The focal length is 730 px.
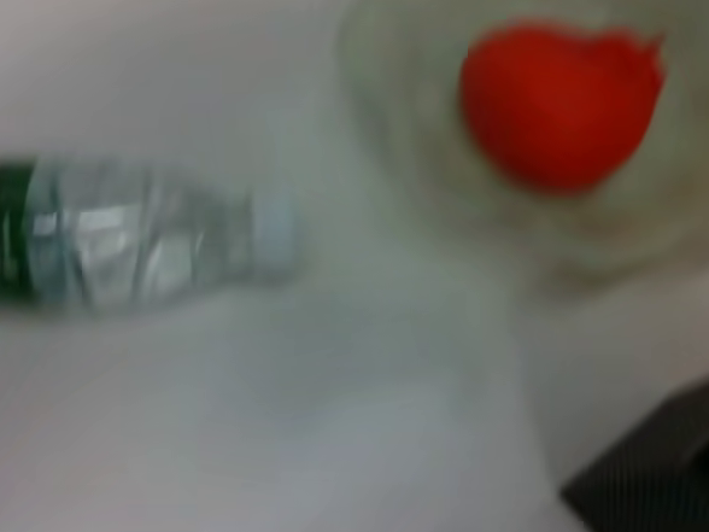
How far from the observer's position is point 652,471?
0.24 m

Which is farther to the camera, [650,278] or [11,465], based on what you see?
[650,278]

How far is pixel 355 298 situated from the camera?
31.8cm

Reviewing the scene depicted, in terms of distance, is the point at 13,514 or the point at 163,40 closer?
the point at 13,514

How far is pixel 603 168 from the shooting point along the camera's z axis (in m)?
0.32

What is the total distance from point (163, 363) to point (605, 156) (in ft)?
0.68

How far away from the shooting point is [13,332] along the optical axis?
0.987ft

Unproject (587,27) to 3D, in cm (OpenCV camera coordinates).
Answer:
(12.0, -12.3, 38.0)

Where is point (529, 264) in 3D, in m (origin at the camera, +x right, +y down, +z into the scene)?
(0.080, -0.001, 0.331)

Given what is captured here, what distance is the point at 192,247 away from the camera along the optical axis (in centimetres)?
29.0

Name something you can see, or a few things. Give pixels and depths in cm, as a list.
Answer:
- pen holder [666, 477]: 23.1 cm
- bottle [111, 240]: 27.5 cm
- orange [557, 100]: 30.0 cm

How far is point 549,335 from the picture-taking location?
31.8 centimetres

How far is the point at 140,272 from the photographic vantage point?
11.24 inches

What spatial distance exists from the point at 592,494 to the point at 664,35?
0.768 ft

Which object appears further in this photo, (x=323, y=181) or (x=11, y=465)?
(x=323, y=181)

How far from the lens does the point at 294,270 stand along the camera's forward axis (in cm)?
32.0

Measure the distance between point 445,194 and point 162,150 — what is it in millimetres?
133

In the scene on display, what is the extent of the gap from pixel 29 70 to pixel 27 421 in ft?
0.55
